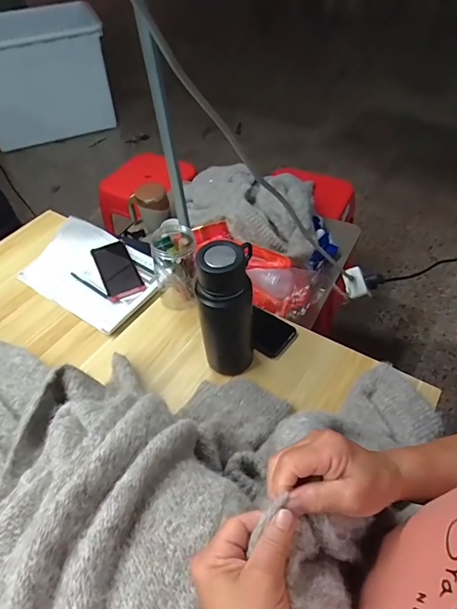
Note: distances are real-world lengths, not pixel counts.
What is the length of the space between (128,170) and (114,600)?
1394 millimetres

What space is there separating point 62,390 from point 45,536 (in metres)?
0.342

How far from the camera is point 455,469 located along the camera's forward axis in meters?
0.337

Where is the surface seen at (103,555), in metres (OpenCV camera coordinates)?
(-0.094, 0.189, 0.302)

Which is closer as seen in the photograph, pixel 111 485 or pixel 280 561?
pixel 280 561

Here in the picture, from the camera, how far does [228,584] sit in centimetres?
25.9

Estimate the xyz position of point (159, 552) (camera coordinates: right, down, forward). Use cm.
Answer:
(-5.4, 19.4, 31.4)

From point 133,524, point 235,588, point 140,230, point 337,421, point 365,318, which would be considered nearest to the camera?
point 235,588

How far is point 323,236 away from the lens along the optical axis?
1.062 meters

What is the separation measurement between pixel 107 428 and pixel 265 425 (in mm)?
258

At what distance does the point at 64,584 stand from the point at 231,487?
15.7 cm

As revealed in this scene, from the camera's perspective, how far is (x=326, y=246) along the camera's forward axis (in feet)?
3.534

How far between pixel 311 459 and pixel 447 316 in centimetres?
151.3

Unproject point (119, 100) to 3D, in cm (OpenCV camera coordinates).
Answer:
(-67.9, -126.4, 249.0)

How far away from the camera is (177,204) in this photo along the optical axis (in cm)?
71.9

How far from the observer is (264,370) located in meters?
0.705

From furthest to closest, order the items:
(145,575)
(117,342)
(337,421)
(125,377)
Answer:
(117,342) → (125,377) → (337,421) → (145,575)

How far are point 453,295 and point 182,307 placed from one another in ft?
4.347

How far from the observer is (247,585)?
0.255m

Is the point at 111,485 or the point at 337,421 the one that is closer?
the point at 111,485

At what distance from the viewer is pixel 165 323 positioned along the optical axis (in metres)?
0.771

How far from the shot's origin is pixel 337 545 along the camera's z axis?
310 millimetres
